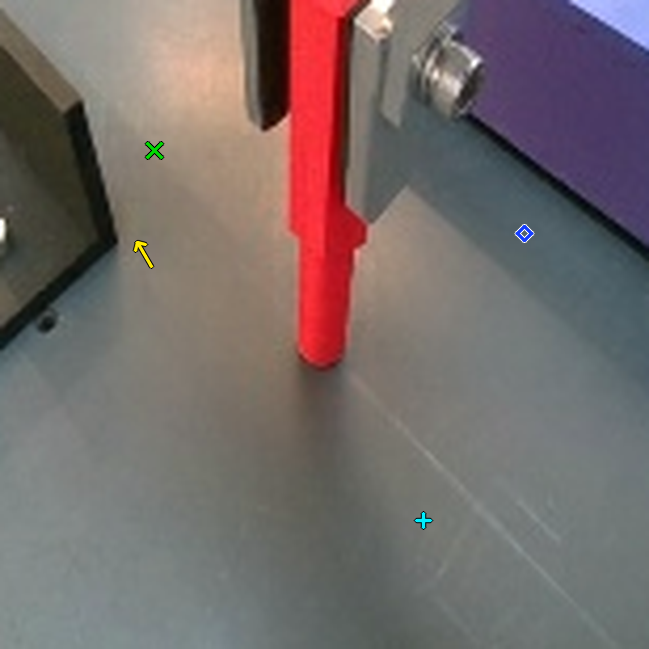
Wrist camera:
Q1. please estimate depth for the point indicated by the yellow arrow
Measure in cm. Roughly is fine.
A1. 22

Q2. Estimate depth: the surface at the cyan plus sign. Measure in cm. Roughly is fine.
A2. 18

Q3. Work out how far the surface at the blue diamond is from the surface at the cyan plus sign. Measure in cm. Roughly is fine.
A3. 9

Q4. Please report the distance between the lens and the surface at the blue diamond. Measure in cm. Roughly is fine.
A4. 22

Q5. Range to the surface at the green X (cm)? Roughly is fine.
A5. 24

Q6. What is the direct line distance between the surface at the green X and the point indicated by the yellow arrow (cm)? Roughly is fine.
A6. 3

